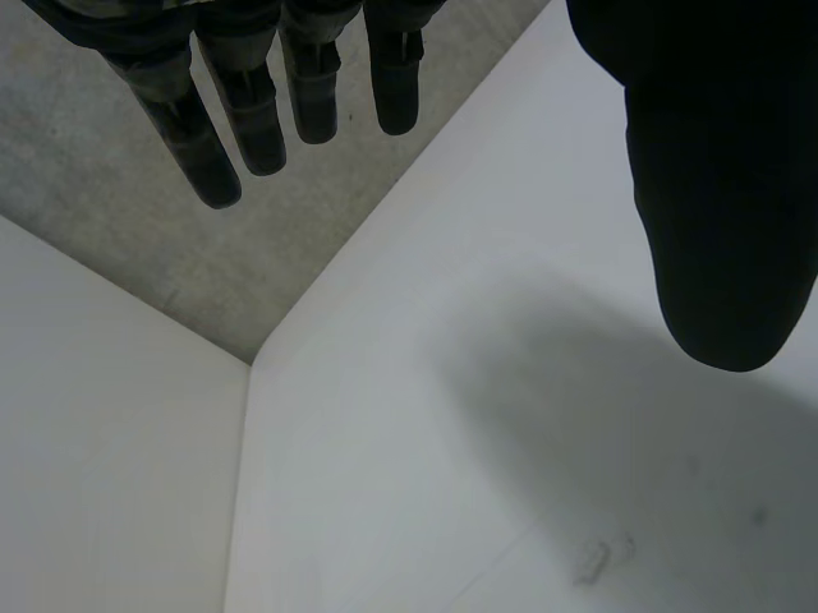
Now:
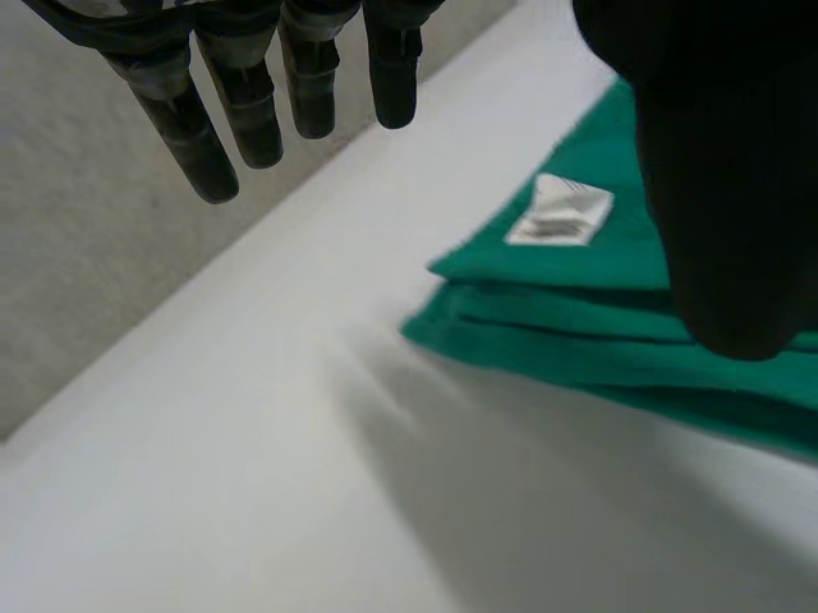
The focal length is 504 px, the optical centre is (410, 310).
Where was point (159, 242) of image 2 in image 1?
[358, 156]
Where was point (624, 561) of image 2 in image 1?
out of view
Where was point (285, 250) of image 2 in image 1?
[503, 129]
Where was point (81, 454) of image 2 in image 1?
[347, 343]
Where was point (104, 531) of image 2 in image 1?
[413, 391]
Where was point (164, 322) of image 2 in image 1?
[379, 229]
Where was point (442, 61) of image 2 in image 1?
out of view
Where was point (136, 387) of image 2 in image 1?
[379, 283]
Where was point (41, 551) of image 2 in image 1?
[349, 417]
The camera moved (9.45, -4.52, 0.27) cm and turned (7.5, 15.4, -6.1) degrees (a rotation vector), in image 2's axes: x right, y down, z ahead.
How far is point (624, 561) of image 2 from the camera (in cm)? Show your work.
Match in image 1: out of view, so can't triangulate
Estimated depth ≈ 14.7 cm
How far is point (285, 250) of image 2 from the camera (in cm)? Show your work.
Match in image 1: (503, 129)
Lens distortion: small
Without the rotation = (503, 129) rotated by (-7.5, -15.4, 6.1) degrees = (380, 206)
Parallax in x = 380 − 285 = 95 px
Pixels from centre = 380 − 410 = -30 px
Depth = (focal length × move right − pixels from centre × move ahead) ÷ parallax = (504 × 9.45 − (-30) × 0.27) ÷ 95 = (4762.8 − (-8.1)) ÷ 95 = 4770.9 ÷ 95 = 50.2 cm
